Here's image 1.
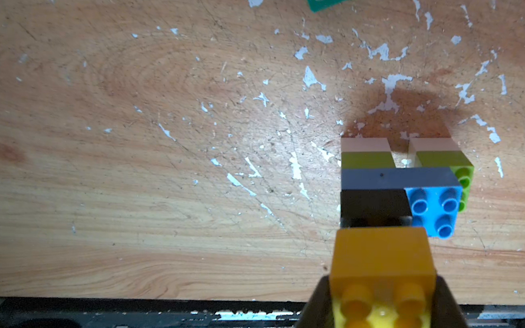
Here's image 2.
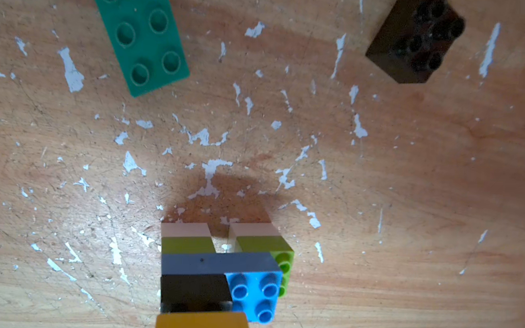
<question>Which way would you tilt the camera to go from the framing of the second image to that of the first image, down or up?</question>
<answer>Down.</answer>
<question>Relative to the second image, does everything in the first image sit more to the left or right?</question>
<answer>Right.</answer>
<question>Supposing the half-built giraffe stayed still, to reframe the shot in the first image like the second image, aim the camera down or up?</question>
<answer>Up.</answer>
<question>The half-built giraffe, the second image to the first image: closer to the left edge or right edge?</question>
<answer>Right edge.</answer>
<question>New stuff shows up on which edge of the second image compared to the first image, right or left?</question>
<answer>Right.</answer>
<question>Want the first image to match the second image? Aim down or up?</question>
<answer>Up.</answer>
